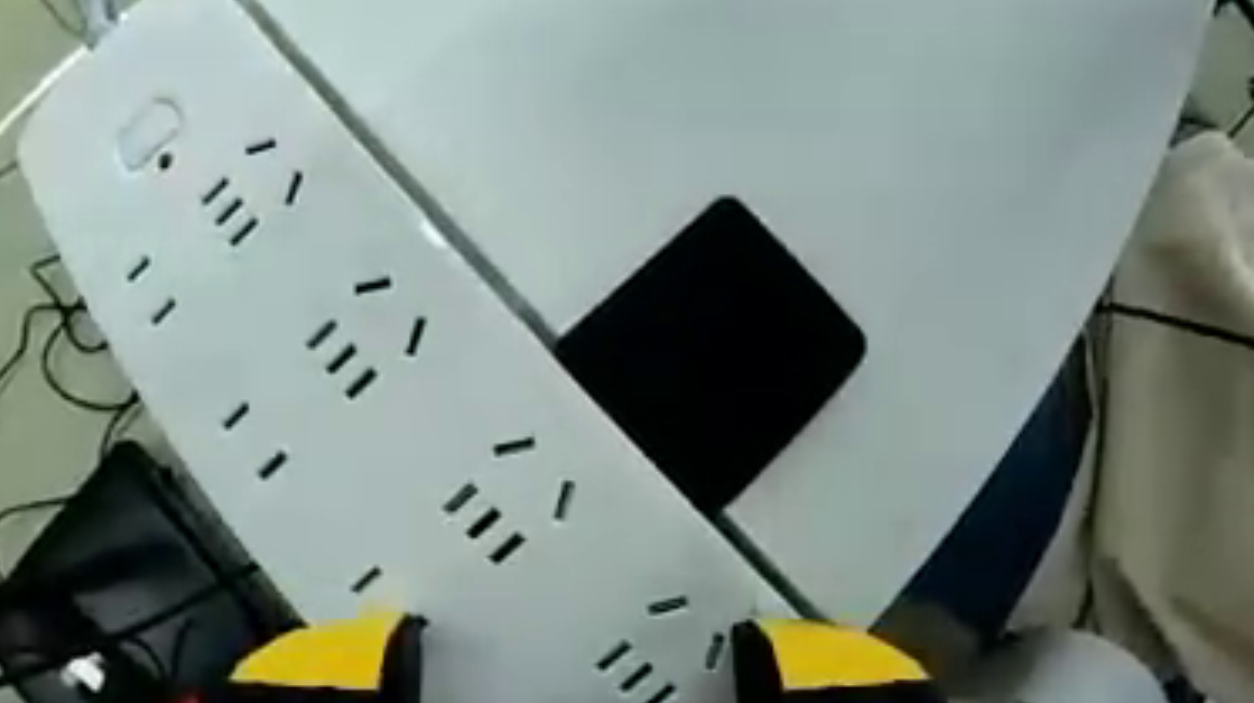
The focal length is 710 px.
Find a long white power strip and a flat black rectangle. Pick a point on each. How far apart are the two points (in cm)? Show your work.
Long white power strip: at (331, 348), depth ~ 13.2 cm
Flat black rectangle: at (707, 348), depth ~ 14.9 cm
Difference in the image plane ~ 7.6 cm
Depth difference = 14.9 - 13.2 = 1.7 cm
Straight-line distance = sqrt(difference in the image plane**2 + depth difference**2) = sqrt(7.6**2 + 1.7**2) = 7.8 cm
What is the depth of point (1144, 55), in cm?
19.3
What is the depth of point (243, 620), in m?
0.733
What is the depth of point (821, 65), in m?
0.173
